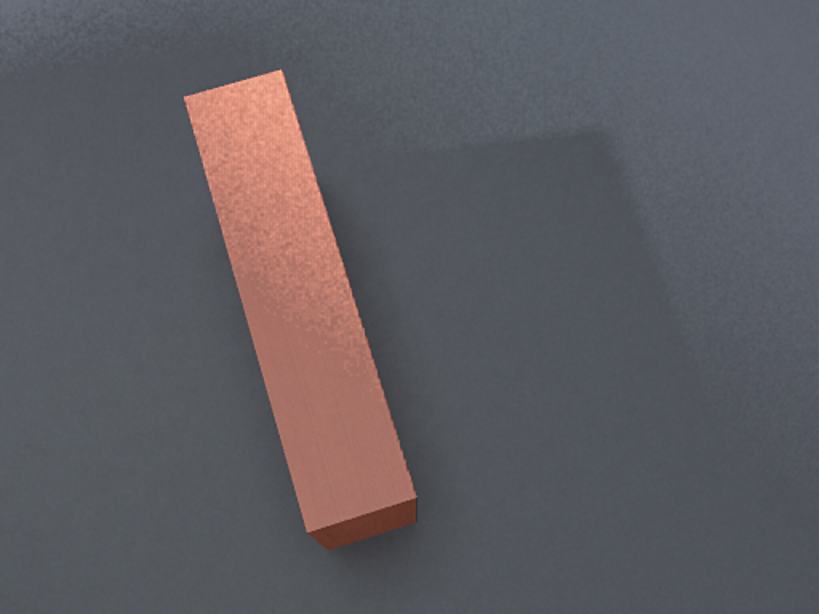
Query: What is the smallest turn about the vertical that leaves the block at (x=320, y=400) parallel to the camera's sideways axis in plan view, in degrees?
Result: ~72°.
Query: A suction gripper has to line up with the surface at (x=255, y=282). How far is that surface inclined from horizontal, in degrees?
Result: ~0°.
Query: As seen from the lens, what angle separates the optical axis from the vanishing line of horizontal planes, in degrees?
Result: ~73°.
